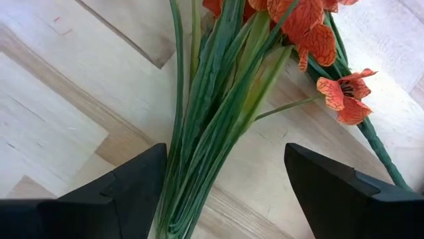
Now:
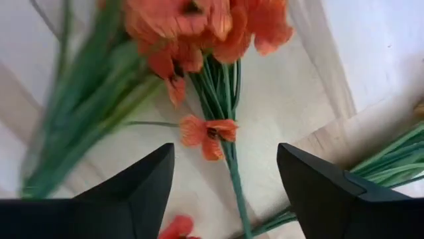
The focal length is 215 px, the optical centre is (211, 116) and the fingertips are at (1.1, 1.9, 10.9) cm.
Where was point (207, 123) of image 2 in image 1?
[341, 81]
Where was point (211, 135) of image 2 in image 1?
[346, 93]
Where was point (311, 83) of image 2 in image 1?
[403, 19]
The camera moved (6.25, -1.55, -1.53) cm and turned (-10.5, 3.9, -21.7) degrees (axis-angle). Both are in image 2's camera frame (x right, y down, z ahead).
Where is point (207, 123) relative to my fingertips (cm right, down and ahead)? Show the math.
Match in image 1: (341, 81)
Lens distortion: small
Corrected for the turn = (341, 81) rotated by (10.5, -3.9, 21.7) degrees = (336, 90)
Shift in x = 336 - 207 = 129 px
Pixels from centre = 336 - 211 = 125 px
Depth = (focal length * move right - pixels from centre * move ahead) / shift = (215 * 6.25 - 125 * (-1.53)) / 129 = (1343.75 - (-191.25)) / 129 = 1535 / 129 = 11.9 cm
Right of the camera = (x - centre x) * depth / focal length = (207 - 211) * 11.9 / 215 = -0.2 cm
Down from the camera = (y - centre y) * depth / focal length = (123 - 116) * 11.9 / 215 = 0.4 cm
Offset = (right, down, depth) - fingertips = (-0.2, 0.4, 11.9) - (1.1, 1.9, 10.9) = (-1.3, -1.5, 1.0) cm
Between the fingers? maybe
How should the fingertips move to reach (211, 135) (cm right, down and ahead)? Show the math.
Match in image 1: (346, 93)
Lens distortion: small
Corrected for the turn = (346, 93) rotated by (10.5, -3.9, 21.7) degrees = (335, 103)
Shift in x = 335 - 211 = 124 px
Pixels from centre = 335 - 211 = 124 px
Depth = (focal length * move right - pixels from centre * move ahead) / shift = (215 * 6.25 - 124 * (-1.53)) / 124 = (1343.75 - (-189.72)) / 124 = 1533.47 / 124 = 12.4 cm
Right of the camera = (x - centre x) * depth / focal length = (211 - 211) * 12.4 / 215 = 0.0 cm
Down from the camera = (y - centre y) * depth / focal length = (135 - 116) * 12.4 / 215 = 1.1 cm
Offset = (right, down, depth) - fingertips = (0.0, 1.1, 12.4) - (1.1, 1.9, 10.9) = (-1.1, -0.8, 1.5) cm
Between the fingers? no
